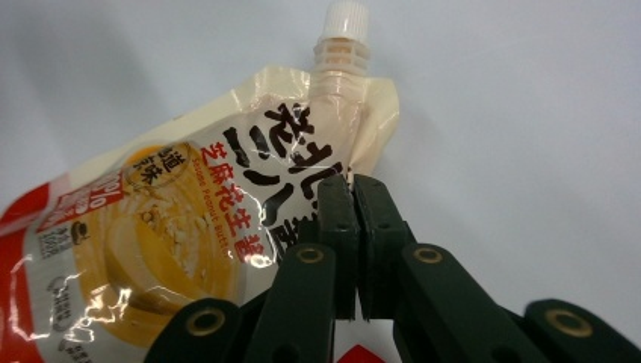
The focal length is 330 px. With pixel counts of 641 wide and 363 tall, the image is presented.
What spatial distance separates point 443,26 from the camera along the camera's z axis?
0.163 meters

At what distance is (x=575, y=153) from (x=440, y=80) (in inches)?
2.51

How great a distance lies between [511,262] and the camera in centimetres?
12.2

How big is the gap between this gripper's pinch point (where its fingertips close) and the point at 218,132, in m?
0.051

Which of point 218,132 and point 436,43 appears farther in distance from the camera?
point 436,43

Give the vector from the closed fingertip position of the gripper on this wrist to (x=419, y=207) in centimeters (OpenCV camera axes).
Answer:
(3.1, 0.4, 1.8)

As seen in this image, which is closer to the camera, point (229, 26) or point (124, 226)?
point (124, 226)

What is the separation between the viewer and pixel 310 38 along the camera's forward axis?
0.162 m

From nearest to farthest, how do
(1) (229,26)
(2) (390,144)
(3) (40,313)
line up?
(3) (40,313), (2) (390,144), (1) (229,26)

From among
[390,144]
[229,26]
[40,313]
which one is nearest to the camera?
[40,313]

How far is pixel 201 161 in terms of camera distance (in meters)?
0.122

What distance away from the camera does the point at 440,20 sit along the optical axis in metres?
0.164

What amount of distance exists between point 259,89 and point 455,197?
0.086 m

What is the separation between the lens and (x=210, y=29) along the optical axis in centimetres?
16.5

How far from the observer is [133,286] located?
10.3 centimetres

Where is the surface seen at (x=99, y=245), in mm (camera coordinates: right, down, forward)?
(-72, 21, 106)

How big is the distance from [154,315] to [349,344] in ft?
0.210

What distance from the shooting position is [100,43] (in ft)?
0.538

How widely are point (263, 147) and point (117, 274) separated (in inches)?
2.44

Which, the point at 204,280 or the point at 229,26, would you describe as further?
the point at 229,26

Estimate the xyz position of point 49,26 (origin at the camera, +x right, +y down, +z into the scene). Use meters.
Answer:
(-0.140, -0.080, 0.168)

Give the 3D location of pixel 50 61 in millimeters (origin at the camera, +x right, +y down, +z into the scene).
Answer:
(-133, -59, 160)

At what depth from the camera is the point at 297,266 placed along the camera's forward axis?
2.59 inches

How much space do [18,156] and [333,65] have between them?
144 millimetres

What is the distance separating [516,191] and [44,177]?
0.643 feet

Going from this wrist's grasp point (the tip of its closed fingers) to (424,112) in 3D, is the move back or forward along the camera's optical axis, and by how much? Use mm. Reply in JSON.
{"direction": "forward", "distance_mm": 33}

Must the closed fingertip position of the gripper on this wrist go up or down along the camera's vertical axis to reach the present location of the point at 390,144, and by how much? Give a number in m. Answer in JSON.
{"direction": "up", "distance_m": 0.022}
